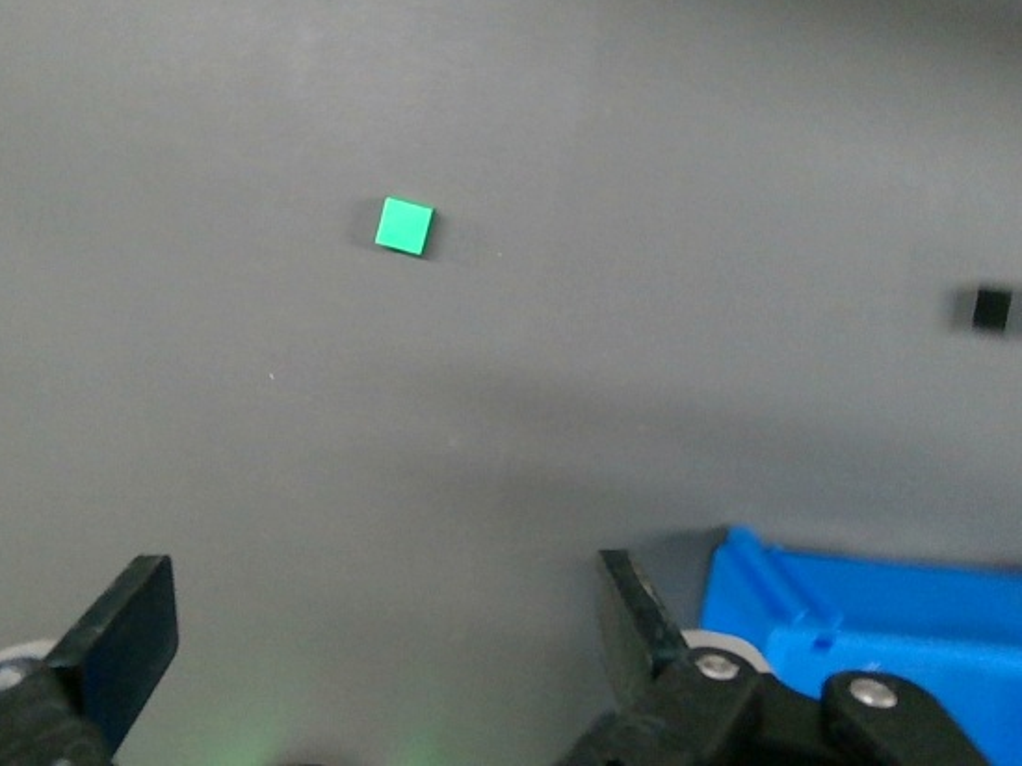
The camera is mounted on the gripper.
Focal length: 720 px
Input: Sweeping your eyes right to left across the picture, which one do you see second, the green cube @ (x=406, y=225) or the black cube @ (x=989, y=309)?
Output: the green cube
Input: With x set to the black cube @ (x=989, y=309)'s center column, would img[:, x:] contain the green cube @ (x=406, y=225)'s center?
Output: no
